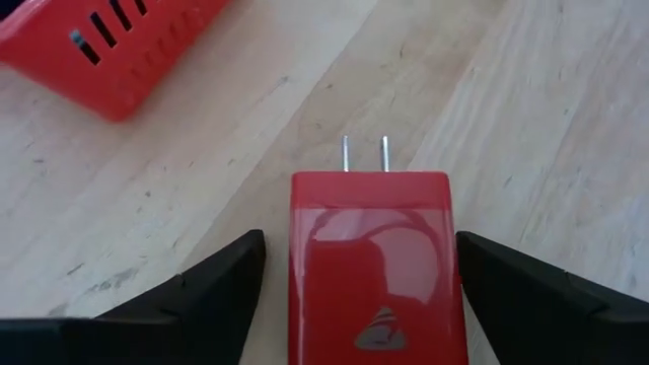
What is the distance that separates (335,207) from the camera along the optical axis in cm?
9.3

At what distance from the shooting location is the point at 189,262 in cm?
9.4

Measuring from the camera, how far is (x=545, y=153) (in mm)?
101

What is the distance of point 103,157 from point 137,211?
2.1cm

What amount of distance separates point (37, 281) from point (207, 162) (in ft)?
0.19

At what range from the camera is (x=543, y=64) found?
107mm

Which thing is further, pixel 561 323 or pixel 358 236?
pixel 358 236

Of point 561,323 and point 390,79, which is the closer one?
point 561,323

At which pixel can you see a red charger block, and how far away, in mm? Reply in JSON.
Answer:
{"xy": [370, 266], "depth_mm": 90}

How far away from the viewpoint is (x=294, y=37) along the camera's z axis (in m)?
0.11

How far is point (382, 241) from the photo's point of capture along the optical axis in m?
0.09

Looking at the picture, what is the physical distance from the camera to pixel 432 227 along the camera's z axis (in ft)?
0.30

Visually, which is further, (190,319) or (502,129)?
(502,129)

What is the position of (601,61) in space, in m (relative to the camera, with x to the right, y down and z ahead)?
(0.091, -0.041, 0.107)

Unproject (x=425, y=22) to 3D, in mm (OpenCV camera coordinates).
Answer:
(33, -55, 110)

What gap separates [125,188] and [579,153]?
0.14 metres

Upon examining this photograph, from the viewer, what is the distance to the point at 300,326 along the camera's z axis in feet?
0.29

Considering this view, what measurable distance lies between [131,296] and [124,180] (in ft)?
0.11
